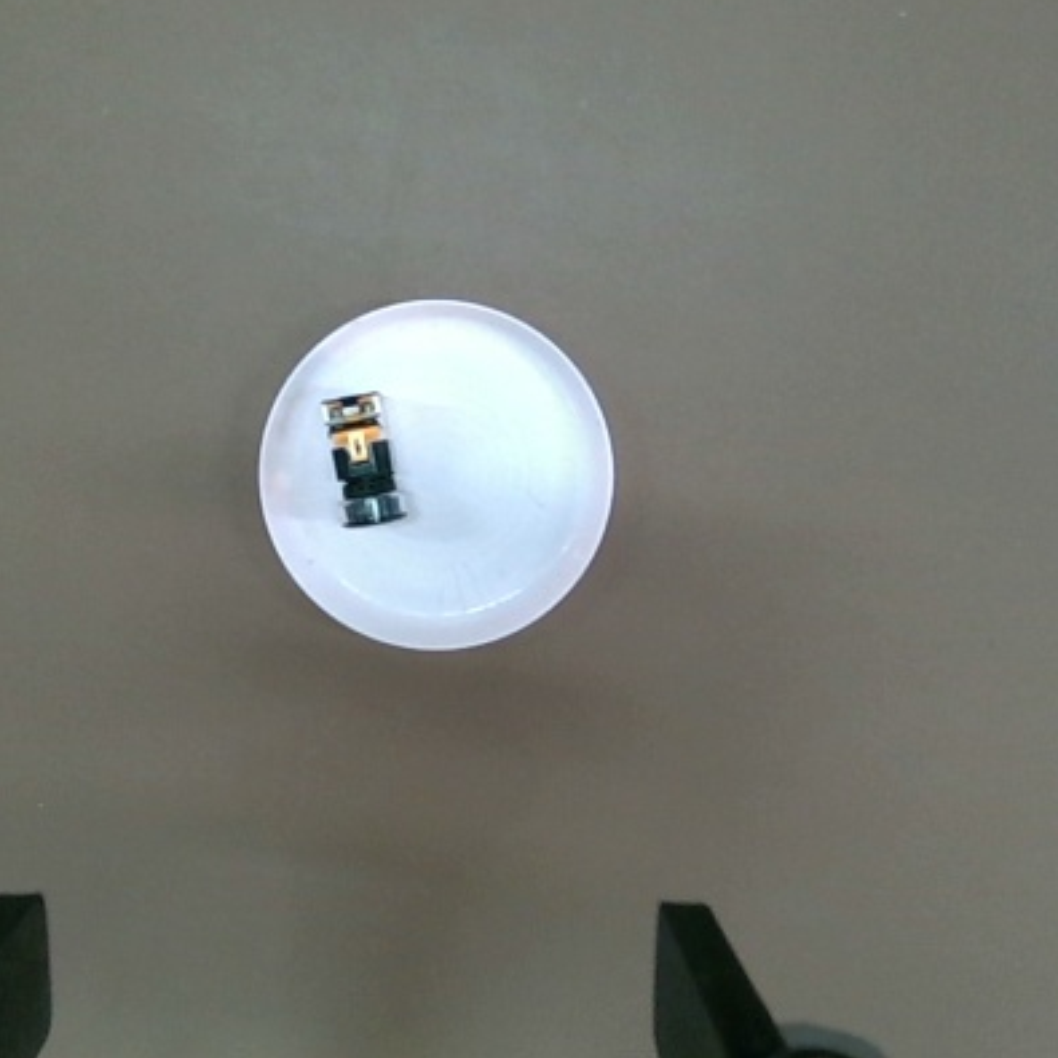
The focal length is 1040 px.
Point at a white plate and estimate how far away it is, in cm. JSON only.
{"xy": [496, 432], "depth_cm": 54.5}
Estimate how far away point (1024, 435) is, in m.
0.543
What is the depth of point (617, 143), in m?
0.518
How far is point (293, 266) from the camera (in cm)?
53.7
